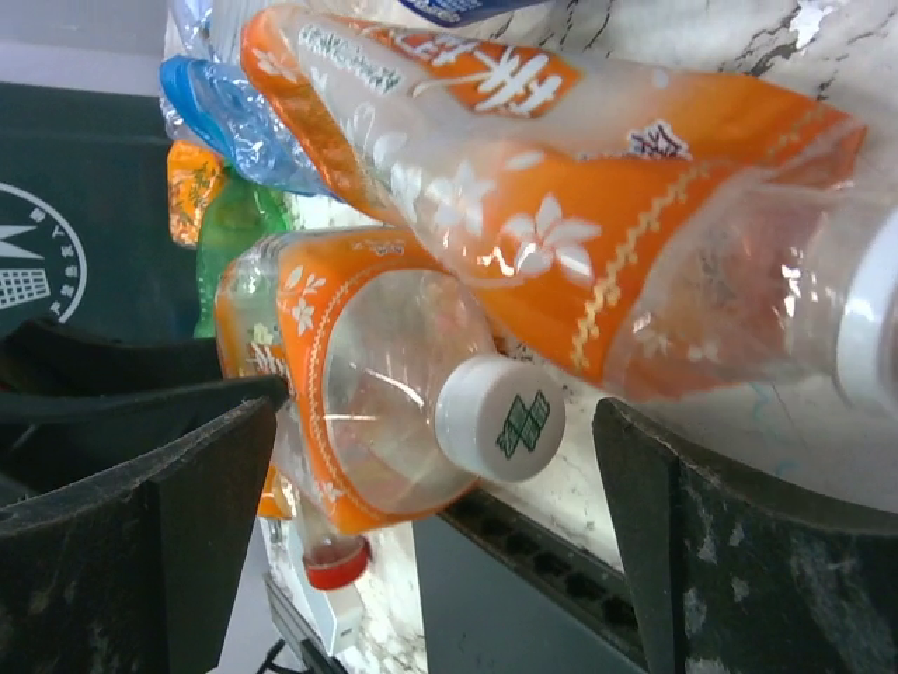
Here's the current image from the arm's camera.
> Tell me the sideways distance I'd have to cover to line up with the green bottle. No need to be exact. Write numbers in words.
Five inches to the left.
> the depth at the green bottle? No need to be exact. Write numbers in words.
Fifteen inches.
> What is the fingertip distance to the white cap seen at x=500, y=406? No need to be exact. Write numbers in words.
One inch.
